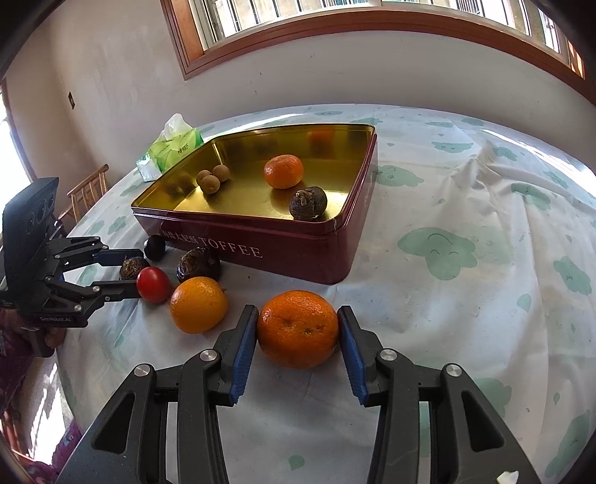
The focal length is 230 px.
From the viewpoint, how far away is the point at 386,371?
0.224 ft

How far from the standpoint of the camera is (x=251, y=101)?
2.246 feet

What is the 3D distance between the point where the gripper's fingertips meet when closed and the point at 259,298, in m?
0.04

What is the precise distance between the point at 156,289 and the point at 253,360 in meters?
0.10

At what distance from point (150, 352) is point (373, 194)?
0.24m

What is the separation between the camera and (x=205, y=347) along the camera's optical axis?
134 millimetres

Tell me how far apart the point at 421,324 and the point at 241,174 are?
27.7 centimetres

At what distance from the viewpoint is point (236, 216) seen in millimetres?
137

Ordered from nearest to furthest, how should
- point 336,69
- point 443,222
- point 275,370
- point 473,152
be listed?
point 275,370
point 443,222
point 473,152
point 336,69

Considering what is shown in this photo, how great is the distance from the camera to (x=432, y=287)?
0.428 ft

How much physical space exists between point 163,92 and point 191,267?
1.14 metres

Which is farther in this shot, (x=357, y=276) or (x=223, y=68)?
(x=223, y=68)

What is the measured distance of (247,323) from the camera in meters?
0.10

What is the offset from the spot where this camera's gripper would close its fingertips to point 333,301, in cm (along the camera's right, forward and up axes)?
(2.2, 1.2, 0.7)

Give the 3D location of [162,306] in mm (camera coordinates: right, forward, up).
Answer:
(-113, 164, -45)

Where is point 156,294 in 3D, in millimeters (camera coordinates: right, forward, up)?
(-113, 157, -33)

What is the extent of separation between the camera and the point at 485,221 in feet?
0.50

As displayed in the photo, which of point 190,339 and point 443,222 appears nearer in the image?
point 190,339

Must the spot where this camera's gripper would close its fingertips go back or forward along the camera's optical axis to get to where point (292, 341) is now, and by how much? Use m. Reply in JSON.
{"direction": "back", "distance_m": 0.033}

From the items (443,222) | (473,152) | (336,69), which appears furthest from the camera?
(336,69)

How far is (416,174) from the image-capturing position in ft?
0.72

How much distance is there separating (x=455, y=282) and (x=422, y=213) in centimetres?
7.4

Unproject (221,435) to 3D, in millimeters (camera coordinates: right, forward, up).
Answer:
(-42, 92, -100)

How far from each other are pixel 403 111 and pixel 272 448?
583 millimetres

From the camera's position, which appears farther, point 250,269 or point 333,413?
point 250,269

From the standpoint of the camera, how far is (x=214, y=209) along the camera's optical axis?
0.25 metres

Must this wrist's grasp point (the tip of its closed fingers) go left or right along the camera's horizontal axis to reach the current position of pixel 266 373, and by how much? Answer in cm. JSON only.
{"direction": "left", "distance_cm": 1.9}
